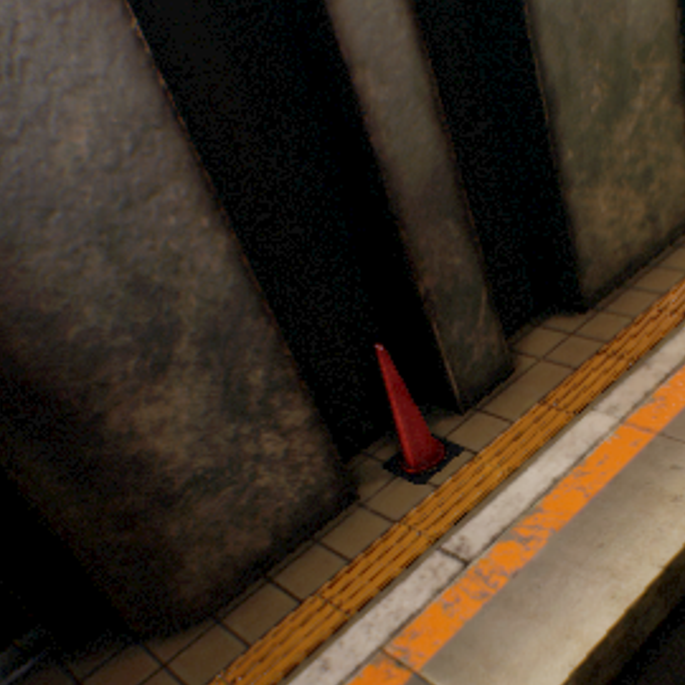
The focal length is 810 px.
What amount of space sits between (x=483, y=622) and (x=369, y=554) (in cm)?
90

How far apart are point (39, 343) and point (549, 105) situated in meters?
3.33

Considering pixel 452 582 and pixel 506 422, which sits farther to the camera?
pixel 506 422

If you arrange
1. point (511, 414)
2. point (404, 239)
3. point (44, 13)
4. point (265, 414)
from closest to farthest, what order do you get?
point (44, 13), point (265, 414), point (404, 239), point (511, 414)

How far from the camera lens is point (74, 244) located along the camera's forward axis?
3828mm

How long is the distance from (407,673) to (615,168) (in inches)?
153

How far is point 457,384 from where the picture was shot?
5259 millimetres

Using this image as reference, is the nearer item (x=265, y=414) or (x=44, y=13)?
(x=44, y=13)

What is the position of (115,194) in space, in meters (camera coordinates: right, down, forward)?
(-0.91, -0.59, 3.89)

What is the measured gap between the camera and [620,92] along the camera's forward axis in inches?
223

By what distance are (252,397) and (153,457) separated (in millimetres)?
579

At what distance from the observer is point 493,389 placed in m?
5.46

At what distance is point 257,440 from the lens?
4481mm

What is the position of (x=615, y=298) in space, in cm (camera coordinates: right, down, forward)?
(206, -34, 597)

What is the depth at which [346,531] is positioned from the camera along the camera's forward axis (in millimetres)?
4728

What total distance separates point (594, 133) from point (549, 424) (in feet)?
6.87

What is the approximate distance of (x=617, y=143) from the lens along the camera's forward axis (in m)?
5.76

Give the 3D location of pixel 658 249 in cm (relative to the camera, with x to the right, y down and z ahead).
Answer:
(252, -74, 629)

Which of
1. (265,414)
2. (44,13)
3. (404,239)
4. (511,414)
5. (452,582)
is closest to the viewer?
(44,13)

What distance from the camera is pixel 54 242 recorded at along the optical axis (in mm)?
3784

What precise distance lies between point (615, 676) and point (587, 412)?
1.78m

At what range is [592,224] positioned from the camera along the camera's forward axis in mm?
5761
